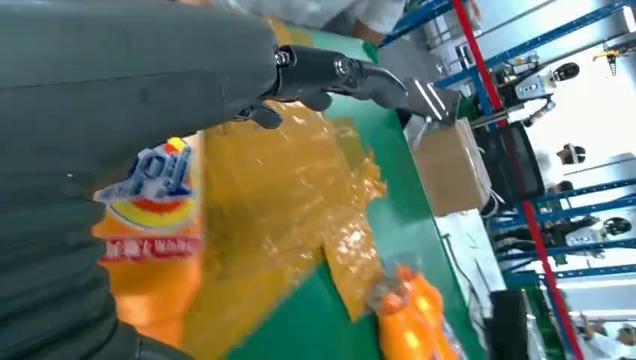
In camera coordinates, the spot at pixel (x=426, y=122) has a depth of 0.816 m.
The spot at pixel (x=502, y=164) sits 1.897 m from the camera.
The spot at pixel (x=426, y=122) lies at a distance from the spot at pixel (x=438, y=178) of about 0.146 m.
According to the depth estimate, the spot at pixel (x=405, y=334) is 0.423 m from the camera.
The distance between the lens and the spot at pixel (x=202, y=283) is 0.276 m.
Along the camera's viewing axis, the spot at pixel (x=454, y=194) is 0.799 m out.
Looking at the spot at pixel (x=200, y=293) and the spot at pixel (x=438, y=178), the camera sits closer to the spot at pixel (x=200, y=293).
